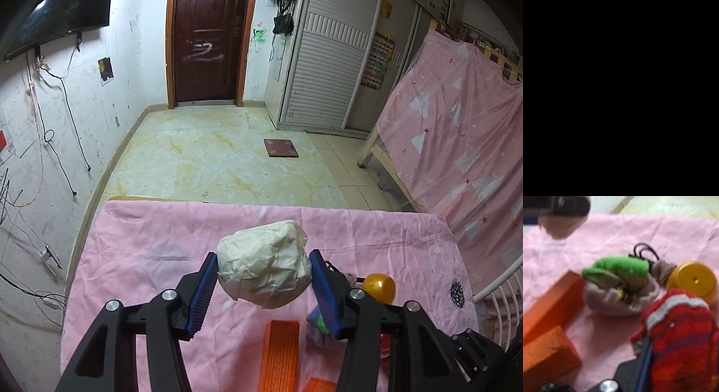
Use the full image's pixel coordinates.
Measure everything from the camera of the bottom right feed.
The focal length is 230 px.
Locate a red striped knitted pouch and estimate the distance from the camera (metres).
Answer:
(681, 365), 0.095 metres

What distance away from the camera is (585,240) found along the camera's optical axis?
290 mm

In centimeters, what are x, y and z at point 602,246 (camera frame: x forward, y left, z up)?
(26.9, 2.4, 5.7)

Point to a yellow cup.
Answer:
(692, 281)

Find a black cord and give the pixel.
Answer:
(643, 252)

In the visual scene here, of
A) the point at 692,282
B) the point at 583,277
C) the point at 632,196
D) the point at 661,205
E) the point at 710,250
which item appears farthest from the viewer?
the point at 632,196

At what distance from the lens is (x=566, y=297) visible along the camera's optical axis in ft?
0.635

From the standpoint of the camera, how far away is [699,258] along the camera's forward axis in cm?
20.4

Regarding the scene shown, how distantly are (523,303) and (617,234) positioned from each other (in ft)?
0.462

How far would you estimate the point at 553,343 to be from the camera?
15.6cm

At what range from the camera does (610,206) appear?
77.68 inches

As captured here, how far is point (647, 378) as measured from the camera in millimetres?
94

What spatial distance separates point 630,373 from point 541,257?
0.247 meters

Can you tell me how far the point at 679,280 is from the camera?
157mm

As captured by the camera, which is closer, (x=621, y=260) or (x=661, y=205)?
(x=621, y=260)

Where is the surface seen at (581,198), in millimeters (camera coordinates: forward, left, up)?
(175, 37, 78)

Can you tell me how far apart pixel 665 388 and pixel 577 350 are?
0.098 metres

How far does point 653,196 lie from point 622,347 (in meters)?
2.298

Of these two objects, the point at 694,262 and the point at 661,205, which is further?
the point at 661,205

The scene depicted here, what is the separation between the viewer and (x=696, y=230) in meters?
0.229
